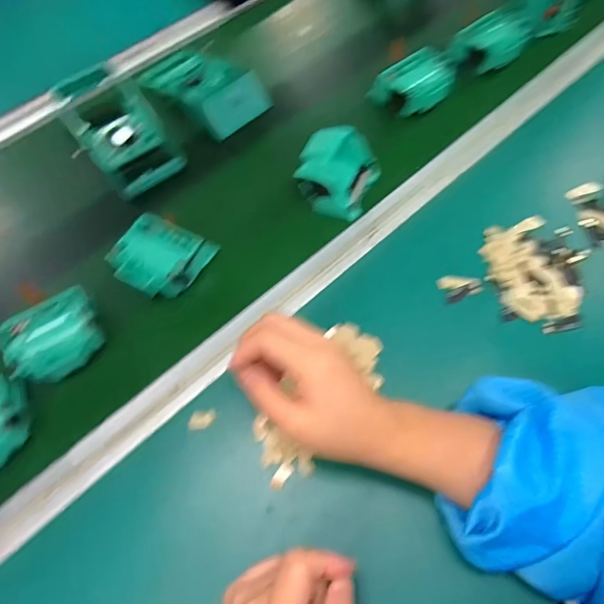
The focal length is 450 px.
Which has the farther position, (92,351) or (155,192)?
(155,192)

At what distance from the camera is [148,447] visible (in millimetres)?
388

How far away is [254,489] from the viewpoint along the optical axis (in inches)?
14.66

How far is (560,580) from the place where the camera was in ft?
0.984

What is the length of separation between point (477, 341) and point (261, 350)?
1.118 ft

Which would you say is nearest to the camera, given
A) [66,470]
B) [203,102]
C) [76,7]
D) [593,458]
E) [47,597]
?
[593,458]

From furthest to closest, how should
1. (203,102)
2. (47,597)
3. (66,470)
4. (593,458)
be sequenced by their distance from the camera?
(203,102) → (66,470) → (47,597) → (593,458)

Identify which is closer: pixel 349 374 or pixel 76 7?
pixel 349 374

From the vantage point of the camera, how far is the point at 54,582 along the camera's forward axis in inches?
13.49

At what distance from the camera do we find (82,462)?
38.7 centimetres

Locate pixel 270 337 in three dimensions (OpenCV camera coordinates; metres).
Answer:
(-0.022, 0.025, 0.319)

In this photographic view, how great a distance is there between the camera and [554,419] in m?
0.312

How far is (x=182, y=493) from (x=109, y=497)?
5.9 centimetres

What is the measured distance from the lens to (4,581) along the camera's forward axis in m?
0.338

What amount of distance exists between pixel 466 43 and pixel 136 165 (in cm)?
44.1

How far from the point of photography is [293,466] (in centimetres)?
37.4

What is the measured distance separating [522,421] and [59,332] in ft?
1.254

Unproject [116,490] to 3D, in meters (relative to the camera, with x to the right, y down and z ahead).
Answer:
(-0.153, 0.155, 0.374)

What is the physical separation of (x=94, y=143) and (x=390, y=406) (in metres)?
0.450

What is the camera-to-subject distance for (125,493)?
373 mm

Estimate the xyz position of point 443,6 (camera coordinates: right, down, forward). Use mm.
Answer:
(243, -507, 778)

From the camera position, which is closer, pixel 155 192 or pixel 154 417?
pixel 154 417

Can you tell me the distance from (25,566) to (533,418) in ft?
1.270
